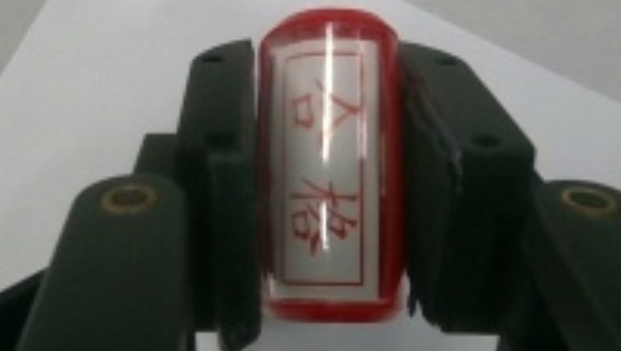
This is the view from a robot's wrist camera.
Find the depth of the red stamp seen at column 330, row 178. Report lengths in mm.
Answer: 100
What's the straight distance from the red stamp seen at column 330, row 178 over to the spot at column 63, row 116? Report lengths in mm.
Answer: 64
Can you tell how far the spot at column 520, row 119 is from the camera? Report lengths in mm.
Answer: 145
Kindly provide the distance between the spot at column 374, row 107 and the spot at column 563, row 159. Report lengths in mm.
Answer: 62
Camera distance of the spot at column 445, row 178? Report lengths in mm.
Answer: 86
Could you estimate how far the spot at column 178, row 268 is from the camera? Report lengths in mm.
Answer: 68
